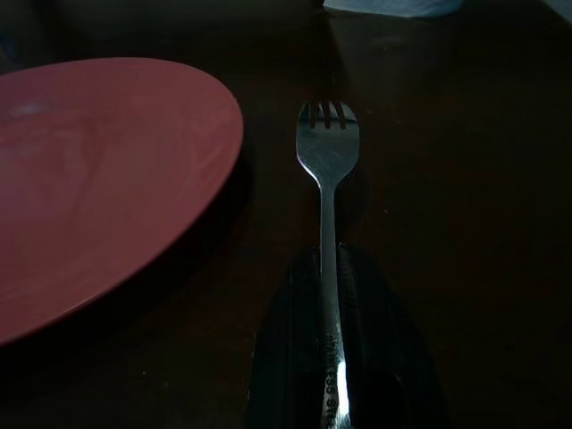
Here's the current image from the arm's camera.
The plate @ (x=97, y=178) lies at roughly 6.7 in from the camera.
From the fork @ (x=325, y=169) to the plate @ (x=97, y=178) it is 4.3 in.
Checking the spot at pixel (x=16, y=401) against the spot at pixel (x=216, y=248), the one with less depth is the spot at pixel (x=16, y=401).
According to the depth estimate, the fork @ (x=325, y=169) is 5.2 in from the camera.
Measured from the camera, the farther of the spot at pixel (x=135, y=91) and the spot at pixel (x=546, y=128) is the spot at pixel (x=135, y=91).
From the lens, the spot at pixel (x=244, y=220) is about 6.1 in away.
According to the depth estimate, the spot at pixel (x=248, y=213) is 6.2 in from the camera.
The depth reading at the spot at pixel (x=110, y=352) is 4.6 in.
